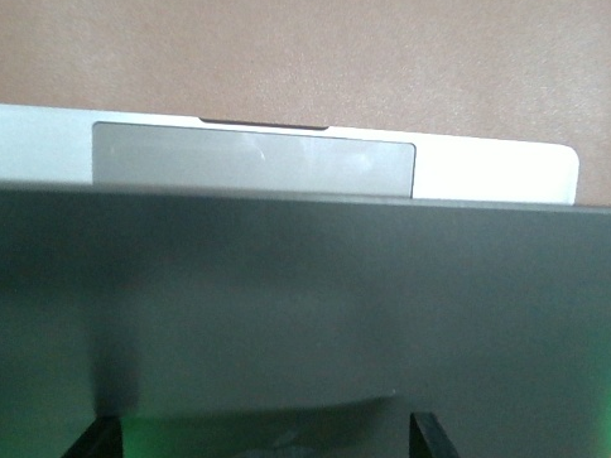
How far apart are point x=477, y=61 and point x=212, y=240 in real space, point to point?
Answer: Close to 6.7 in.
I'd like to know the distance between point x=538, y=145 and point x=364, y=182.
Answer: About 3.5 in.
Depth estimate for point x=364, y=182, please.
Answer: It's 8.6 in away.
